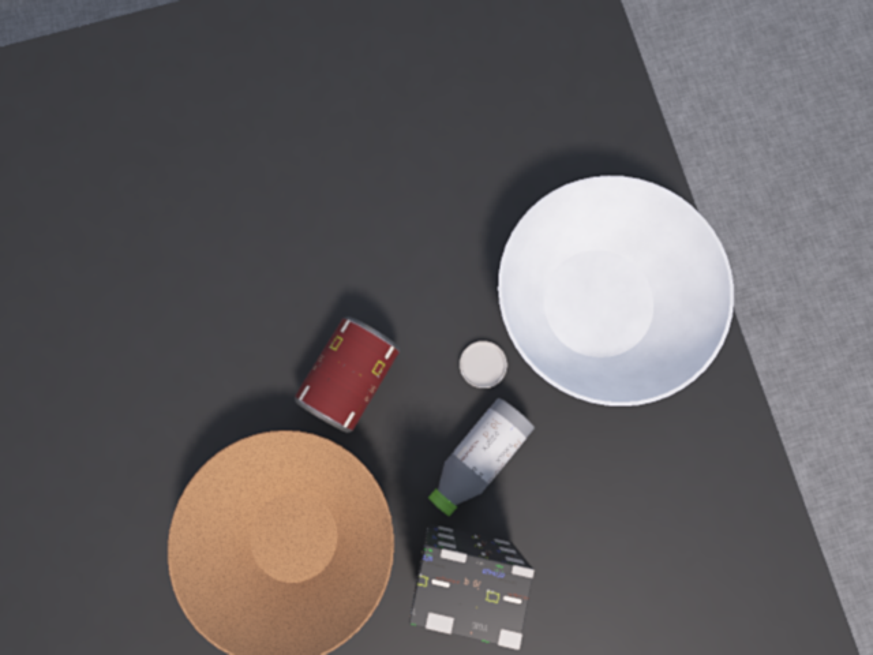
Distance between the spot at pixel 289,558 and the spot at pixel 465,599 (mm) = 258
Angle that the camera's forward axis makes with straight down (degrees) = 10
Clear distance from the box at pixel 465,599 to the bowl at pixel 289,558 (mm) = 28
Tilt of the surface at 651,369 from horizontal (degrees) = 51
